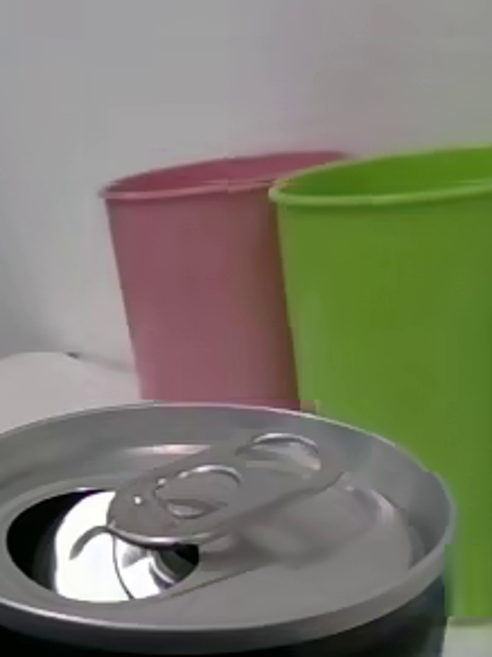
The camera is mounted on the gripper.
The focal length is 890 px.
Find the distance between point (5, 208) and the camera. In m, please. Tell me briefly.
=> The camera is separated from point (5, 208) by 1.048 metres.
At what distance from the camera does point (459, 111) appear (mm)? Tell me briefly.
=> Point (459, 111) appears at a camera distance of 563 millimetres.
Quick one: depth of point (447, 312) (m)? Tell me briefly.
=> The distance between the lens and point (447, 312) is 0.411 metres.
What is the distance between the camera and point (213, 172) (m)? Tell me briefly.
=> Point (213, 172) has a depth from the camera of 0.666 metres.
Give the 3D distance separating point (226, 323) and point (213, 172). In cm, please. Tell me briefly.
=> Measured point to point, point (226, 323) and point (213, 172) are 16.4 centimetres apart.
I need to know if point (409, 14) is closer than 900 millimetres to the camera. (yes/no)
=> Yes.
